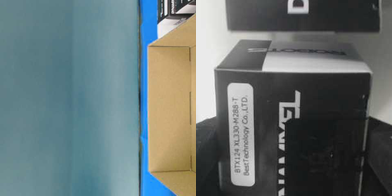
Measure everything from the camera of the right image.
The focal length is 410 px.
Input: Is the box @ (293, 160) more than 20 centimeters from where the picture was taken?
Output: no
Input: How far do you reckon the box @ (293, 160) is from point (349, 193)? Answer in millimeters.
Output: 21
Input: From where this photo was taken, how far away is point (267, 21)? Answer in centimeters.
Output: 13.0
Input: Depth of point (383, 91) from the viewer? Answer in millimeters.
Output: 190
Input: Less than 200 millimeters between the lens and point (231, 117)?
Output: yes
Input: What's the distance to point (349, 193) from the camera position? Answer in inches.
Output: 5.2
